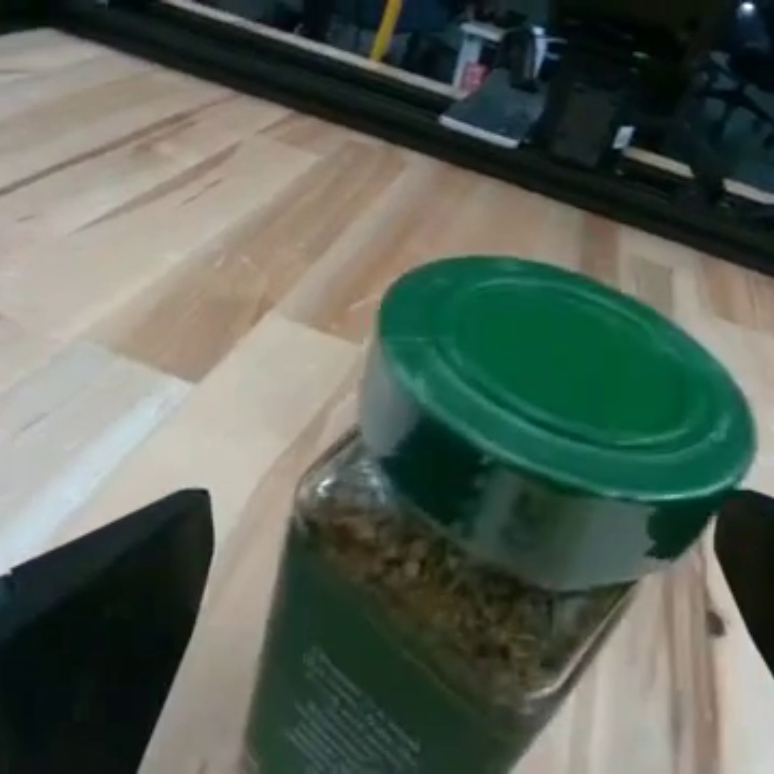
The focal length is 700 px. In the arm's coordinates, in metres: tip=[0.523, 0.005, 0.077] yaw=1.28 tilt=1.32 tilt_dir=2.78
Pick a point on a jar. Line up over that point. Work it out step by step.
Jar: at (529, 474)
Spot straight below the gripper: (347, 763)
Offset right in the picture ≈ -0.004 m
Offset up in the picture ≈ -0.026 m (measured in the arm's xy plane; from this camera angle, the point appears above the landing spot)
Picture right, in the arm's axes = (cos(yaw), sin(yaw)) = (cos(1.28), sin(1.28)) = (0.287, 0.958)
Picture up, in the arm's axes = (-sin(yaw), cos(yaw)) = (-0.958, 0.287)
Move = offset right × picture right + offset up × picture up = -0.004 × (0.287, 0.958) + (-0.026) × (-0.958, 0.287) = (0.024, -0.011) m
New position = tip + move = (0.523, 0.005) + (0.024, -0.011) = (0.547, -0.006) m
Length of the move = √(0.024² + (-0.011)²) = 0.026 m
Lined up before moving (within 0.02 m)? 0.026 ≥ 0.02, so no
